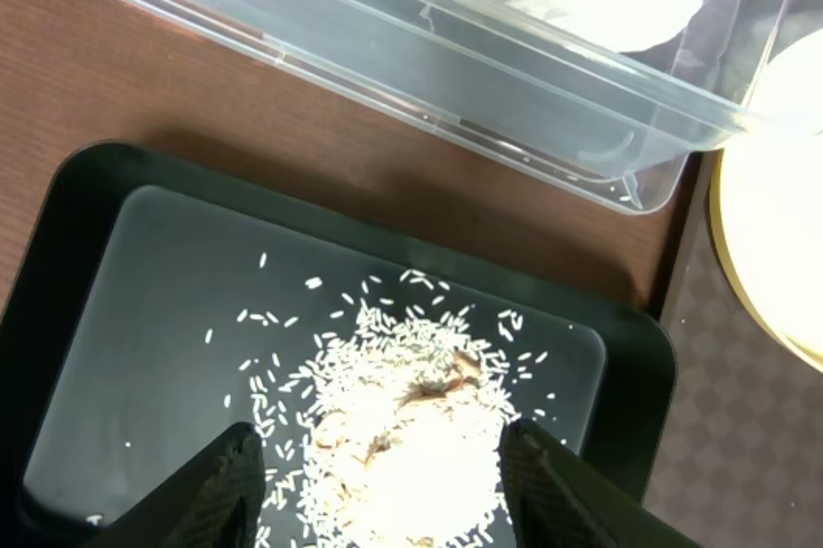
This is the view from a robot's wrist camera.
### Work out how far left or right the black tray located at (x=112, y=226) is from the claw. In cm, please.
12.5 left

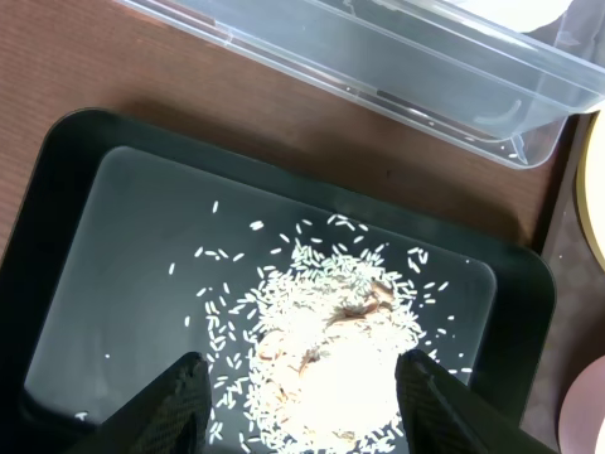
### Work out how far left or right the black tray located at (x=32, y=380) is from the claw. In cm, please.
15.3 left

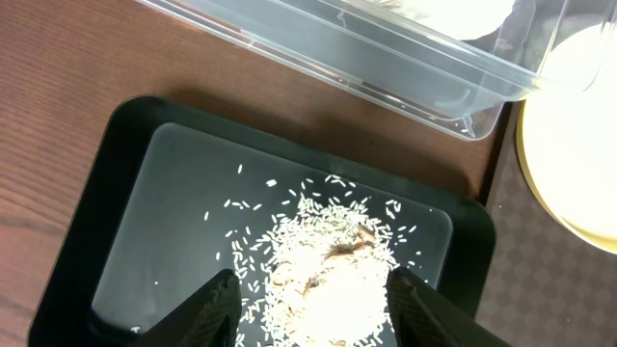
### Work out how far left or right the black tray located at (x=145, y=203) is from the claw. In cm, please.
12.6 left

